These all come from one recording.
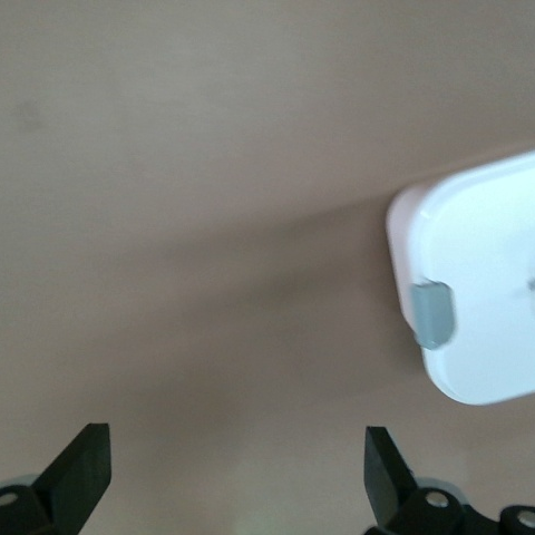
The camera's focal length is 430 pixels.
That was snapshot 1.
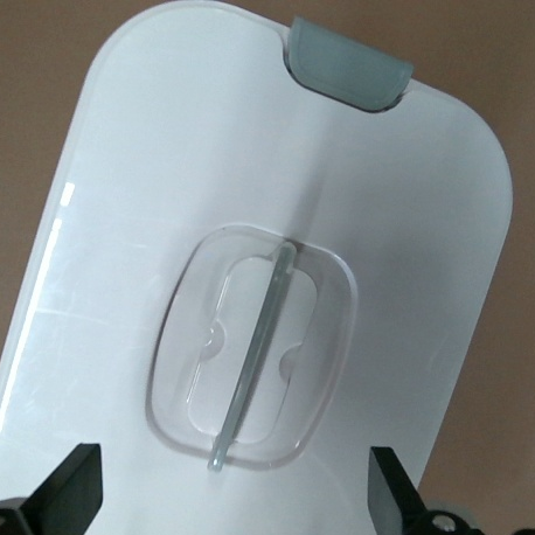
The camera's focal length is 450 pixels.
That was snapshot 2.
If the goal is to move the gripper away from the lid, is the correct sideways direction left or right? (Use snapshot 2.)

Right.

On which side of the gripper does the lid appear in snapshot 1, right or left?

Right.

